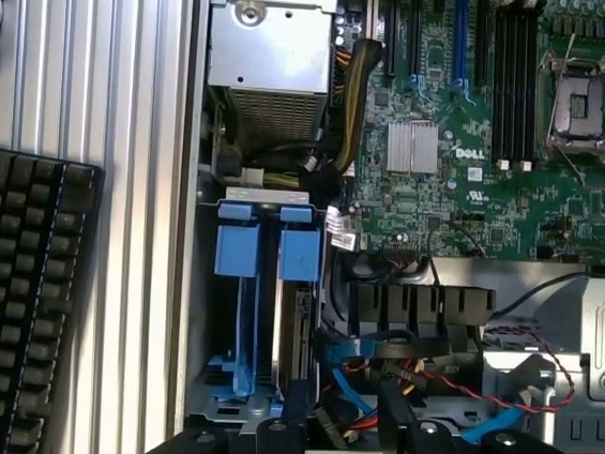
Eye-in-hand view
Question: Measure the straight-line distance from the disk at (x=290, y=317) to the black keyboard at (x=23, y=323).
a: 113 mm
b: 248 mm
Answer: b

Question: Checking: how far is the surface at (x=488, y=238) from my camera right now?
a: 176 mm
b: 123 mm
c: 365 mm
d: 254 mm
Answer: c

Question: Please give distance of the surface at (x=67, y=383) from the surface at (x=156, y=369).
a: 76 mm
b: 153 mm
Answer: a

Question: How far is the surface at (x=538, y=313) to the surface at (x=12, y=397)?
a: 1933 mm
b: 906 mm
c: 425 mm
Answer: c

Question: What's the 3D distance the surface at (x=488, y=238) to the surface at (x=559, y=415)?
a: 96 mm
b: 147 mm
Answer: b

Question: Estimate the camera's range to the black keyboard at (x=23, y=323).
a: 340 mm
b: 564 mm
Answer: a

